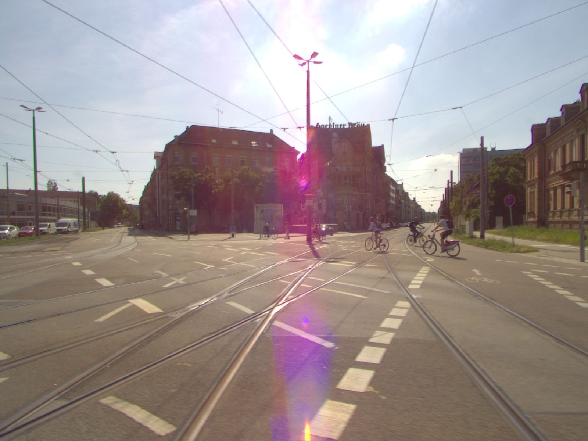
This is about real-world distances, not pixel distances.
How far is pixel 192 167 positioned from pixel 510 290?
6371 cm

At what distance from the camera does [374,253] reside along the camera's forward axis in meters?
17.8

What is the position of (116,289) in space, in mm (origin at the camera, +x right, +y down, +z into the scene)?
(-4233, 1589, 8671)

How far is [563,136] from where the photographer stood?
38.7 m

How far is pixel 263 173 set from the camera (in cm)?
7213

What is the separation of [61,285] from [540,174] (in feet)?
169

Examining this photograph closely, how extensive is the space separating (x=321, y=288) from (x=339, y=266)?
4258 millimetres

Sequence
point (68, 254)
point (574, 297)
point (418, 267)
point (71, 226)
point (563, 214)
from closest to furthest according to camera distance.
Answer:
1. point (574, 297)
2. point (418, 267)
3. point (68, 254)
4. point (563, 214)
5. point (71, 226)

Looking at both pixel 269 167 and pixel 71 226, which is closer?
pixel 71 226

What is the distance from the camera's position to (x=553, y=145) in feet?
137

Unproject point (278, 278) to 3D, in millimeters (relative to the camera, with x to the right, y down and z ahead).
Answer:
(-428, 1560, 10035)

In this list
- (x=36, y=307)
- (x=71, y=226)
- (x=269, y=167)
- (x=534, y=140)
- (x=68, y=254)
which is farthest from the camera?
(x=269, y=167)

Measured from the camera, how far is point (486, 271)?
1138 cm

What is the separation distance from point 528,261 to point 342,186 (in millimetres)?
63208

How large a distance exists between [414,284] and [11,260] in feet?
55.1

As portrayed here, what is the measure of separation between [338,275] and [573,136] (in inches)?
1502

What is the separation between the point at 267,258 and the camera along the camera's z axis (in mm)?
16126

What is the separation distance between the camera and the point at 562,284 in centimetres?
927

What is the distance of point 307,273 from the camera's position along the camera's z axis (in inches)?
433

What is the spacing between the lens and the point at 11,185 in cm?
6624

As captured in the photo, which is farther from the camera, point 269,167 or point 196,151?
point 269,167

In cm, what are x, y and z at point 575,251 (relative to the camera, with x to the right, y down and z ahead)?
(1454, 154, 1837)
